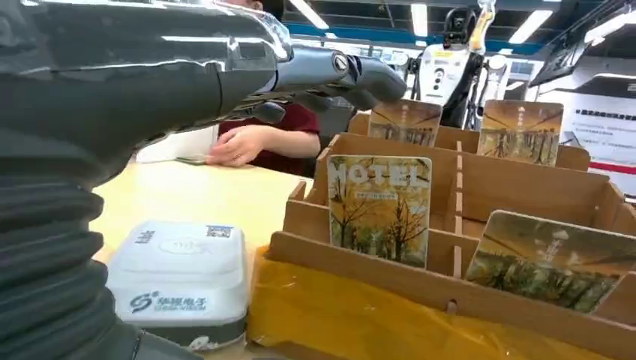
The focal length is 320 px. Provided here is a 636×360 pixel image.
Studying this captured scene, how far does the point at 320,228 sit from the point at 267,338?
0.218 ft

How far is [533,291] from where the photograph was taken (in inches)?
5.57

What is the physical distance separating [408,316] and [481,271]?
1.55 inches

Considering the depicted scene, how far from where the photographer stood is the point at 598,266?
125mm

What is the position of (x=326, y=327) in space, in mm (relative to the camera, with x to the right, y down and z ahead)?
(2, 75, 165)

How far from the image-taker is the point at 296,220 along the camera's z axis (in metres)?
0.193

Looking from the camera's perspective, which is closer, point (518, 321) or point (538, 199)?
point (518, 321)

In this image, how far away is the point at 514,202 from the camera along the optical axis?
23.8 centimetres

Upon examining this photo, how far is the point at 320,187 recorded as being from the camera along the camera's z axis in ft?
0.698

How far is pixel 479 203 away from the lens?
0.805 feet

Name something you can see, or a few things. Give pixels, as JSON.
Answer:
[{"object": "white sensor box", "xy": [179, 275]}]

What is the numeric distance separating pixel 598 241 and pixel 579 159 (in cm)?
15.2

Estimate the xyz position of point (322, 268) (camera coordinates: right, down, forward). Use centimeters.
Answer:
(0.0, 4.5, 16.5)

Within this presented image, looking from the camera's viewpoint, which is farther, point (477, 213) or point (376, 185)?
point (477, 213)

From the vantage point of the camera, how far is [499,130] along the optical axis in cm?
24.7

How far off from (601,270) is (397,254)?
85 millimetres

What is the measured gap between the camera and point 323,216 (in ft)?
0.614
